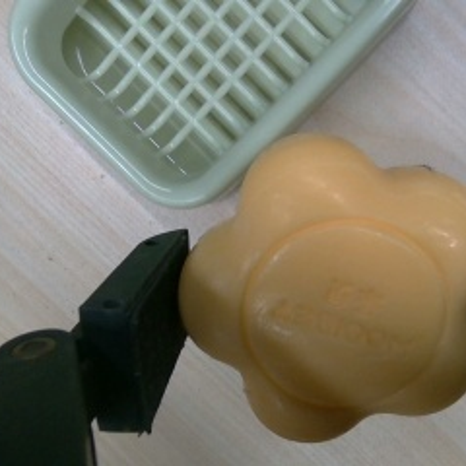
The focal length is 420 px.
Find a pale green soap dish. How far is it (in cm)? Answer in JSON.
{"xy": [181, 80], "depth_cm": 14.8}
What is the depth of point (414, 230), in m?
0.07
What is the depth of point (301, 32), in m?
0.14
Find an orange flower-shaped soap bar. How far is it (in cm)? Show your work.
Pixel: (332, 280)
Edge pixels: (289, 438), (382, 170)
Apparent size = sqrt((382 - 289)**2 + (438 - 170)**2) = 284 px
Physical size ~ 5.4 cm
Depth = focal length * physical size / apparent size = 420 * 5.4 / 284 = 8.0 cm
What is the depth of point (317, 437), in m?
0.08
